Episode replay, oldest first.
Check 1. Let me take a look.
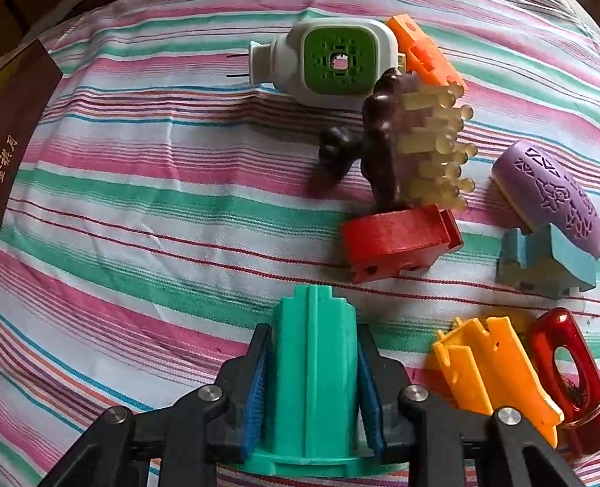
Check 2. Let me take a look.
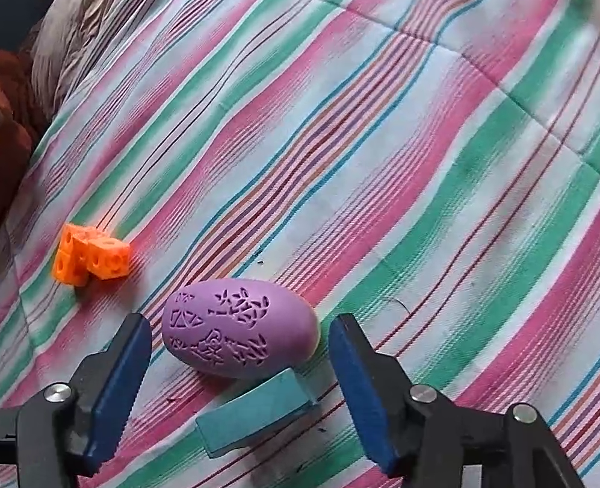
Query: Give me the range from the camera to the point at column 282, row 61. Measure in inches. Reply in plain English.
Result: I'd say 8.1 inches.
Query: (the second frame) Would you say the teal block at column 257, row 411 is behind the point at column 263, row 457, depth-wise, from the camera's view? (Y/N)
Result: N
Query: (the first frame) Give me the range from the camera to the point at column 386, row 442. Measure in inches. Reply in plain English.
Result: Around 2.5 inches.
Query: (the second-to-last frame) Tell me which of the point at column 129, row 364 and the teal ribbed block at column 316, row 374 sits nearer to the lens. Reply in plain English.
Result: The teal ribbed block at column 316, row 374, I think.
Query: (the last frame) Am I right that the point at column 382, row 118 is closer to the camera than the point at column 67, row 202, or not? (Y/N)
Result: Y
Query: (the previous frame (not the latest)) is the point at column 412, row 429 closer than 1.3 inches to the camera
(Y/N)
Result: N
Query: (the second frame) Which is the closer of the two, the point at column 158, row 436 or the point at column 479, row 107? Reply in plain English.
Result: The point at column 479, row 107 is closest.
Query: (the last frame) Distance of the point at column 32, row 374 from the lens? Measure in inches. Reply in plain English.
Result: Maybe 8.7 inches.
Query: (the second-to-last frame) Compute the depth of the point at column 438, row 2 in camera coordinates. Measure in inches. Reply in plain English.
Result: Depth: 8.5 inches.
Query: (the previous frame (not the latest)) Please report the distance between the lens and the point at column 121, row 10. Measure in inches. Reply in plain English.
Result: The camera is 10.4 inches from the point at column 121, row 10.
